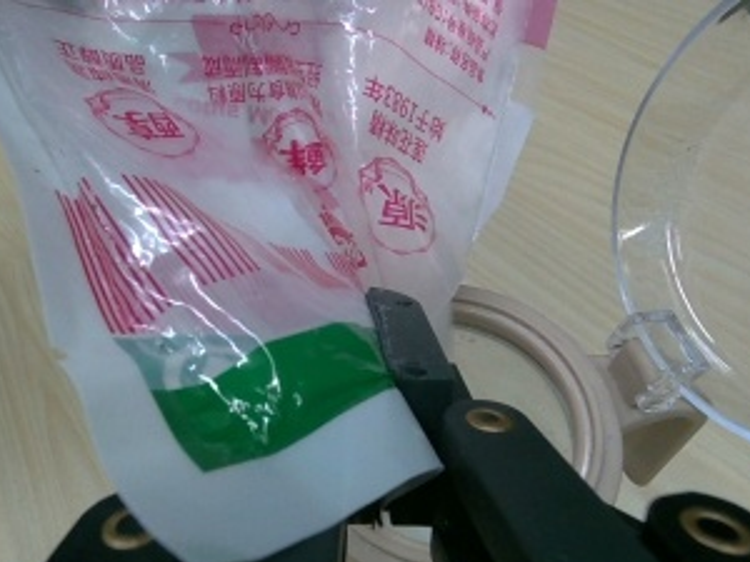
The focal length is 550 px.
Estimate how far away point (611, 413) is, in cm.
12.5
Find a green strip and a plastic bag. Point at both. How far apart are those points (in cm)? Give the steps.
Green strip: pixel (238, 418), depth ≈ 6.8 cm
Plastic bag: pixel (206, 320), depth ≈ 7.6 cm
Offset across the image ≈ 1.3 cm
Depth offset = 7.6 − 6.8 = 0.8 cm
Distance = √(offset across the image² + depth offset²) = √(1.3² + 0.8²) = 1.5 cm
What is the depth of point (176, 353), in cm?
7.2
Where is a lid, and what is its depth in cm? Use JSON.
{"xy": [731, 181], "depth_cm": 28.8}
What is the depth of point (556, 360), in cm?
13.6
